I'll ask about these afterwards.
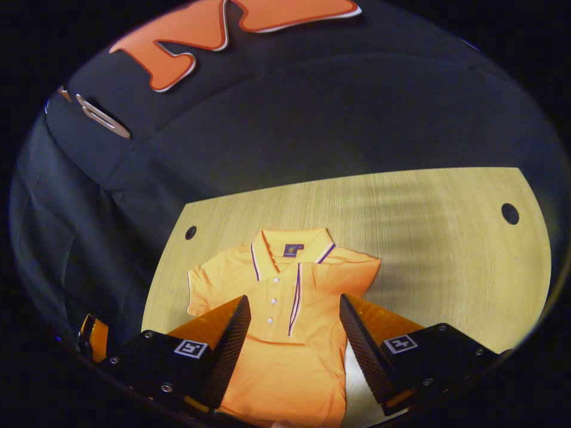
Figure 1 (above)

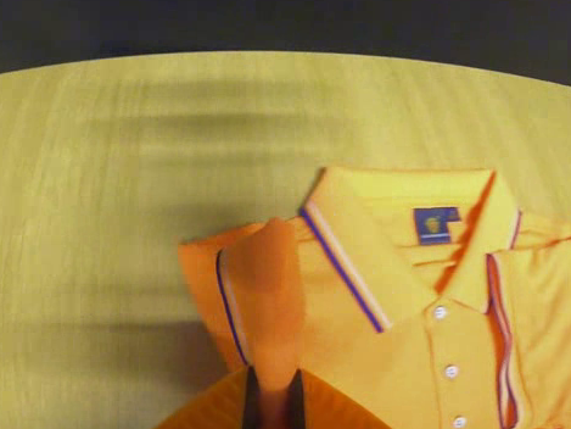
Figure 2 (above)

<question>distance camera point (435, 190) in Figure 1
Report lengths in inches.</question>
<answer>12.4</answer>
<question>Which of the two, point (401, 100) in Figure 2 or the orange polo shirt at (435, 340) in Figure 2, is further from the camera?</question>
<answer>point (401, 100) in Figure 2</answer>
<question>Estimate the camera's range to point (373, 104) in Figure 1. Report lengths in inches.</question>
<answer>9.3</answer>
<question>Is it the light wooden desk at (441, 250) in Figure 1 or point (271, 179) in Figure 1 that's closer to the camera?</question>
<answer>light wooden desk at (441, 250) in Figure 1</answer>
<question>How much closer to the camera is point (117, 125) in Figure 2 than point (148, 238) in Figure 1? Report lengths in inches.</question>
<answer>19.8</answer>
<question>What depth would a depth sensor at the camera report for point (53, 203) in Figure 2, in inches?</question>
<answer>9.9</answer>
